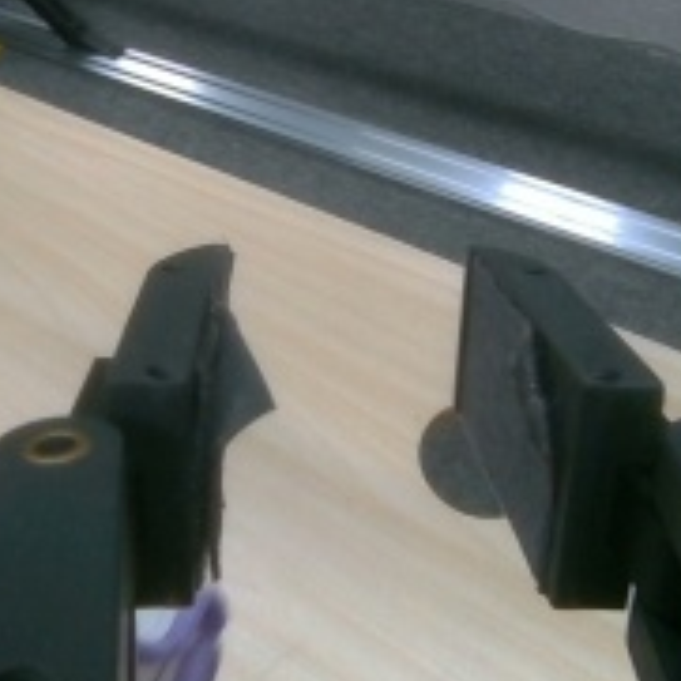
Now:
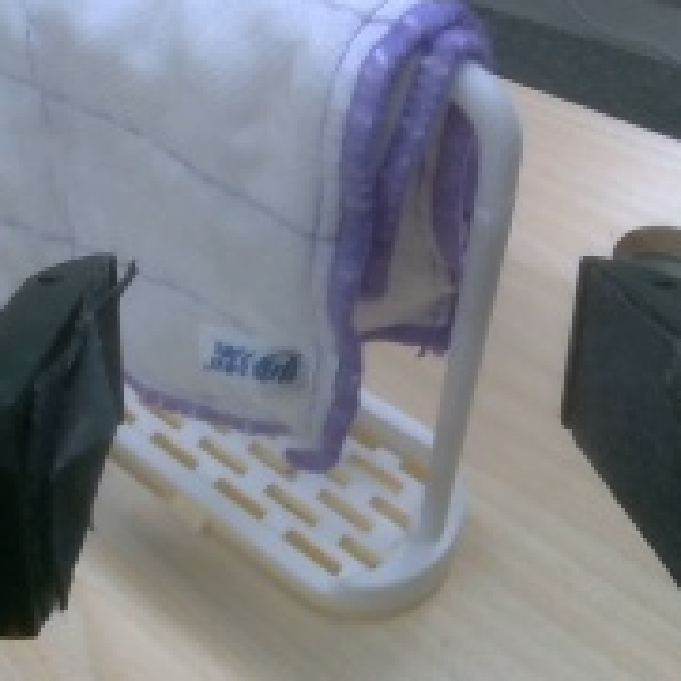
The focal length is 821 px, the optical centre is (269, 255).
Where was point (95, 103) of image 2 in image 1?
out of view
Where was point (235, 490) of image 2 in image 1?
out of view
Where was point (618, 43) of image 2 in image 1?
[486, 3]
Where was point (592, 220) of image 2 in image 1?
[399, 402]
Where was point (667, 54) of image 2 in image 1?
[535, 12]
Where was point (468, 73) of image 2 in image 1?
out of view
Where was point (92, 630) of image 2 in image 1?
out of view
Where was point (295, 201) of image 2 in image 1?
out of view
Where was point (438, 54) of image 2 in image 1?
out of view
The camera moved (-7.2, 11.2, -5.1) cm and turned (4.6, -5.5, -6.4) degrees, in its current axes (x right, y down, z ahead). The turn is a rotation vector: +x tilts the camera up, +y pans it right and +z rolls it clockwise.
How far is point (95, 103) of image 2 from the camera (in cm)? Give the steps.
Same point in image 1: out of view, so can't triangulate
Depth by eye ~ 18.1 cm
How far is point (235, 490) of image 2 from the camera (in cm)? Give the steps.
Same point in image 1: out of view, so can't triangulate
Depth by eye ~ 28.6 cm
